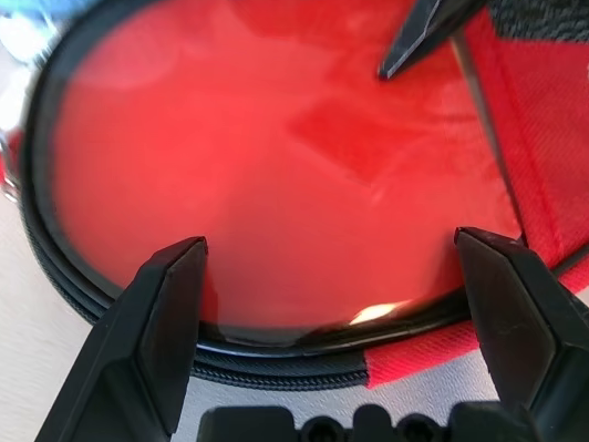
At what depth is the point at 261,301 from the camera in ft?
0.41

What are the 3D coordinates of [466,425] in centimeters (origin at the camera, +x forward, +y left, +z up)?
(5.7, -2.3, -2.8)

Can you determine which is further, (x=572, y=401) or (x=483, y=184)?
(x=483, y=184)

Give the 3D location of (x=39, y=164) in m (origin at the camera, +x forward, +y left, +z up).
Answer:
(0.144, 0.083, 0.018)

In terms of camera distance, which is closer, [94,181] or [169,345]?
[169,345]

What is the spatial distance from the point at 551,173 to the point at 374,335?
78mm

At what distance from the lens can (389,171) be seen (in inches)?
5.61

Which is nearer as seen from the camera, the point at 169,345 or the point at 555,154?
the point at 169,345

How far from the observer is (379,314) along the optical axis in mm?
121

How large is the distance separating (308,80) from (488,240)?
9.0 centimetres

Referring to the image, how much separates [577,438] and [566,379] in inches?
0.39

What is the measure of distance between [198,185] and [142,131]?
0.102 ft

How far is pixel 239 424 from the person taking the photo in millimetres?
61

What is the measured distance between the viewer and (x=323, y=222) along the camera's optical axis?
135mm

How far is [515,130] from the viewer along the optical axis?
14.6cm

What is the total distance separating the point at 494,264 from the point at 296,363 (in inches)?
2.16

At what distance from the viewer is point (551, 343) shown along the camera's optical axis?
0.07 meters

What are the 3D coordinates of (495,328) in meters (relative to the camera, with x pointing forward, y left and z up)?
(0.095, -0.045, -0.024)

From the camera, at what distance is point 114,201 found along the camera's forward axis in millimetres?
140

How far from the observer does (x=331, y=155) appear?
5.73 inches

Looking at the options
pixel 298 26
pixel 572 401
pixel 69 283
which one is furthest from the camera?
pixel 298 26

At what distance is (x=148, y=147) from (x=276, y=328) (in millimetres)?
76

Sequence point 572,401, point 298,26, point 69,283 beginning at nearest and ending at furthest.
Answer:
point 572,401 < point 69,283 < point 298,26
